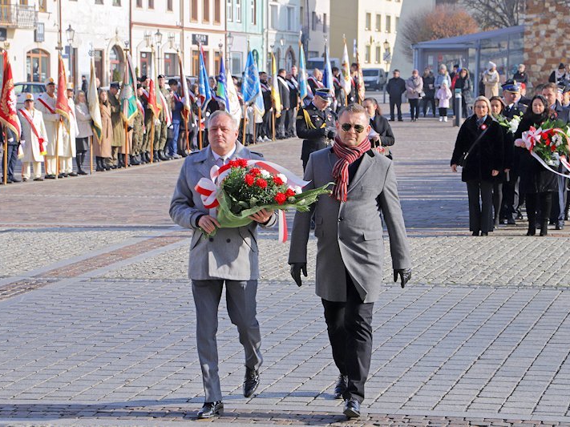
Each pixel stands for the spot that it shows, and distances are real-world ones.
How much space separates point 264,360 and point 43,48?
1804 inches

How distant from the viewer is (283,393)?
7.20 meters

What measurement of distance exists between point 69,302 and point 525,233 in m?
6.79

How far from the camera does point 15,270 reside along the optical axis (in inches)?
478

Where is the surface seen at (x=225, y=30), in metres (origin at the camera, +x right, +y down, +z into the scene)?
(-3.45, -10.68, 71.04)

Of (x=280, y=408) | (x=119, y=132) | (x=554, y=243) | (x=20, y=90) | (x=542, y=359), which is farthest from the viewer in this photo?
(x=20, y=90)

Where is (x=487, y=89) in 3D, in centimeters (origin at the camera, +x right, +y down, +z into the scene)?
(570, -350, 3448)

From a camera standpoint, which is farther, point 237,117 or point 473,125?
point 237,117

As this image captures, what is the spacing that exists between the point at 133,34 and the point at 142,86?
108 ft

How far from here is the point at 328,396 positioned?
7.15 m

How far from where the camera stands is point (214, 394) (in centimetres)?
669

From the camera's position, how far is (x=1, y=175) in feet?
75.1

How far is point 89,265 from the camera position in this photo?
12.4 m

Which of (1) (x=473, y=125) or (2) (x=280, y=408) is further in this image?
(1) (x=473, y=125)

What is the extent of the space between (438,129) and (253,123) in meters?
8.39

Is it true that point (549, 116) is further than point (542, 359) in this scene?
Yes

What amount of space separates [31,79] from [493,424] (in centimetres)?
4687

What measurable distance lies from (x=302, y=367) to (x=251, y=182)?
1.84 m

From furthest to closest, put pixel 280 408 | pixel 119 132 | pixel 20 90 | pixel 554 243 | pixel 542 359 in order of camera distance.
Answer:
pixel 20 90 > pixel 119 132 > pixel 554 243 > pixel 542 359 > pixel 280 408

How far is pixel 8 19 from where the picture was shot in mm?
49268

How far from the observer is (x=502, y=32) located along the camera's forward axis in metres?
45.1

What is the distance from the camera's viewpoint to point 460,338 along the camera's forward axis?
8798 mm

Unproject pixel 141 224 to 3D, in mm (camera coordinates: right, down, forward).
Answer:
(-1878, 147, 15972)
